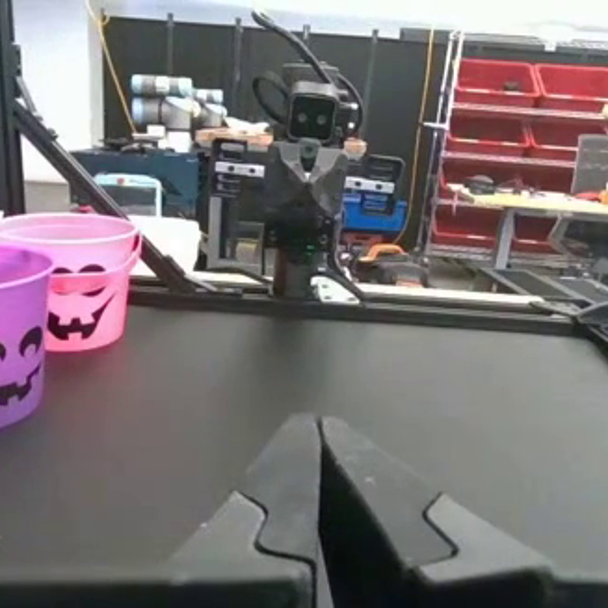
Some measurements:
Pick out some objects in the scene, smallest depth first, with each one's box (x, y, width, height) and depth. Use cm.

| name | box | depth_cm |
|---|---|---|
| red plastic bin | [456, 59, 83, 49] | 386.0 |
| red plastic bin | [446, 117, 84, 39] | 392.3 |

